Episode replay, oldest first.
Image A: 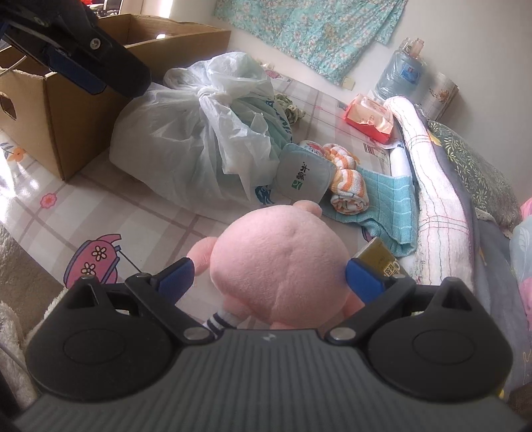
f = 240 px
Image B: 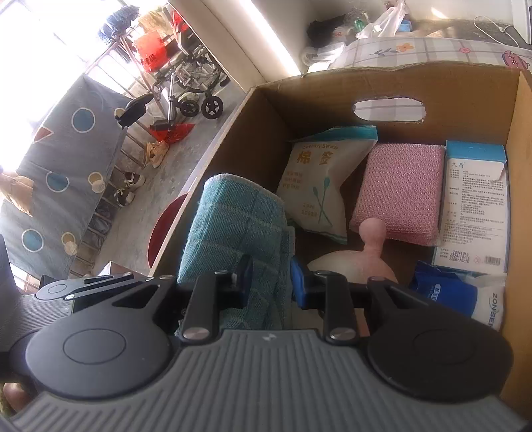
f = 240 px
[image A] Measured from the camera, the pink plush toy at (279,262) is 12 centimeters away.
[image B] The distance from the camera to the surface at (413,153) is 22 centimeters.
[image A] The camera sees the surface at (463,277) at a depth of 21 centimeters.
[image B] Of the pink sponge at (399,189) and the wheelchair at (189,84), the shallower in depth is the pink sponge.
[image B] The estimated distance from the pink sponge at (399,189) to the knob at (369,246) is 7 centimeters.
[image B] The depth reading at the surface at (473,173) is 18 centimeters.
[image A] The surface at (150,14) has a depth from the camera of 117 centimeters.
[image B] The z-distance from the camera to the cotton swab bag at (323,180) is 25 centimeters.
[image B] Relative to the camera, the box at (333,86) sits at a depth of 24 centimeters.
